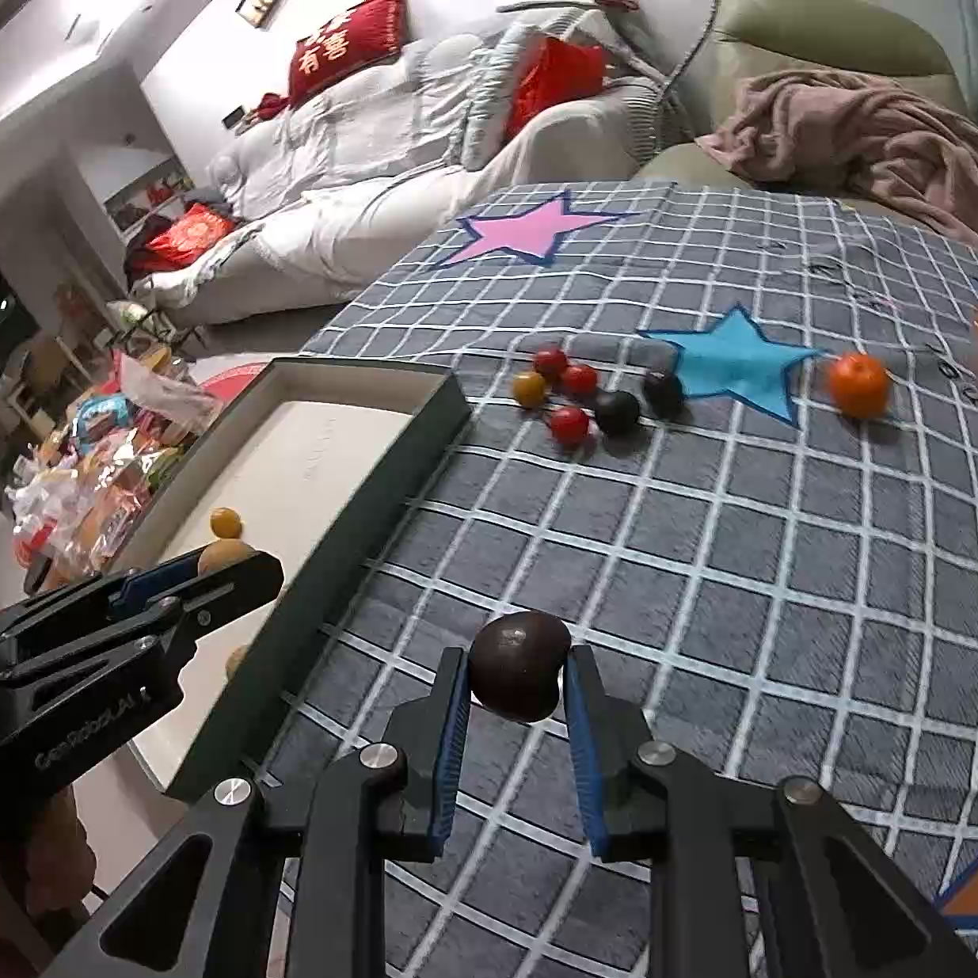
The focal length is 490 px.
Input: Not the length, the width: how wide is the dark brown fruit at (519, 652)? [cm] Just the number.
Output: 2.3
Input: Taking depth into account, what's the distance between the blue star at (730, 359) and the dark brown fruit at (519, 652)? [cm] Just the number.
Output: 24.1
